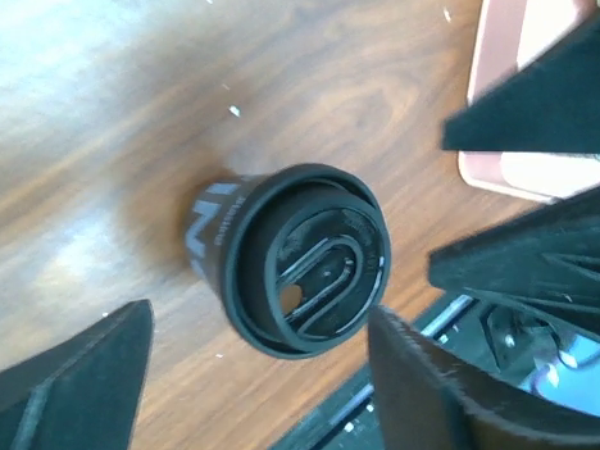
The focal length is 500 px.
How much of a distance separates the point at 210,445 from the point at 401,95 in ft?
0.908

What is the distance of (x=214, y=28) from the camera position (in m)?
0.280

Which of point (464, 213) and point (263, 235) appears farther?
point (464, 213)

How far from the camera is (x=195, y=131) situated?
0.284 metres

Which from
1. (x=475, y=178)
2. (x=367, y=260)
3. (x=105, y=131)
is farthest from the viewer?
(x=475, y=178)

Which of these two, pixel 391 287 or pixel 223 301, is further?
pixel 391 287

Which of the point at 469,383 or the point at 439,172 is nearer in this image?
the point at 469,383

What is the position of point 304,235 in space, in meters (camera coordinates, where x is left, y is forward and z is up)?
(-0.002, 0.208, -0.004)

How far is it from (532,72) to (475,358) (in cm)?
34.2

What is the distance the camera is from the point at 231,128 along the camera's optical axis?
0.972 ft

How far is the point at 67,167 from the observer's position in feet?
0.822

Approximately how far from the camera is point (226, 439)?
33.3cm

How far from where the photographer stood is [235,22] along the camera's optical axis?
0.286 m

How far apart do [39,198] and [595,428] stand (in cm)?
25.2

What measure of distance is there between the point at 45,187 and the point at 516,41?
0.335 m

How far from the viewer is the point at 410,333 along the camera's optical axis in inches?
4.54

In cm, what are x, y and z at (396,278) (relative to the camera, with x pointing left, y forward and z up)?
(-7.6, 39.5, -4.2)

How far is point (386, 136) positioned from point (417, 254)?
0.101 meters

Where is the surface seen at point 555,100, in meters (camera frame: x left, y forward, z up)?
(-0.095, 0.187, 0.046)

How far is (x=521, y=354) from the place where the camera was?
19.50 inches

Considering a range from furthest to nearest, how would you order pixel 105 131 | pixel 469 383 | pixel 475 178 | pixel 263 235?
pixel 475 178 > pixel 105 131 > pixel 263 235 > pixel 469 383

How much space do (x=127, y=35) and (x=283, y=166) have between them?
0.119 meters

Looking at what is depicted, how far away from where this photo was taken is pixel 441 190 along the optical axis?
0.405 meters
